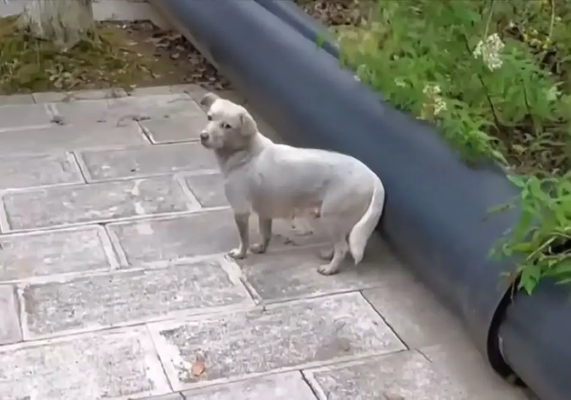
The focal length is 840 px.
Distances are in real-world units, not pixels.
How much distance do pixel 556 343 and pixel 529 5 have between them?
2034 mm

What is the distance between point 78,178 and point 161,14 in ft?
7.19

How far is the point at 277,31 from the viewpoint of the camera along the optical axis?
11.6 feet

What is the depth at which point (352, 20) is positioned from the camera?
13.2 ft

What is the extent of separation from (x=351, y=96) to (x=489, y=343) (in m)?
1.13

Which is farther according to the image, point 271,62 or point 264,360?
point 271,62

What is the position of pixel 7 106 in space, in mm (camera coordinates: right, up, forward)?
(-1272, 428, 3857)

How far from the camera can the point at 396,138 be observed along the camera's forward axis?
265 centimetres

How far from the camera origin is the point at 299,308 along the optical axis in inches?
95.4

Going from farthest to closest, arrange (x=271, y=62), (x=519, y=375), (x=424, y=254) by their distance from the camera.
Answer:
1. (x=271, y=62)
2. (x=424, y=254)
3. (x=519, y=375)

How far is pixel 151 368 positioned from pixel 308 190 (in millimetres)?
754

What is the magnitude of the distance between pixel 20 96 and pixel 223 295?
2009 mm

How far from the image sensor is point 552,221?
196 centimetres

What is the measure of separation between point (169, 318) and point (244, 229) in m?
0.43

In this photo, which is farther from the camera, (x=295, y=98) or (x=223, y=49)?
(x=223, y=49)

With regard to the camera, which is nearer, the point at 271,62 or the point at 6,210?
the point at 6,210

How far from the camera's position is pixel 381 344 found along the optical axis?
229 cm

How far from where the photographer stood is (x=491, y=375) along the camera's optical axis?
7.16ft

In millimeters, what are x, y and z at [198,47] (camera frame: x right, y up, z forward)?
(-462, 811, 4488)

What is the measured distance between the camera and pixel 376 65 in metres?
2.94

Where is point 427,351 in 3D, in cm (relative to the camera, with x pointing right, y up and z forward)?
(38, -41, 227)

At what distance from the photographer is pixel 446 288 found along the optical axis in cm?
231

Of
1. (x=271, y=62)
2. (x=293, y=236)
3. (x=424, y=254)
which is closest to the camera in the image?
(x=424, y=254)
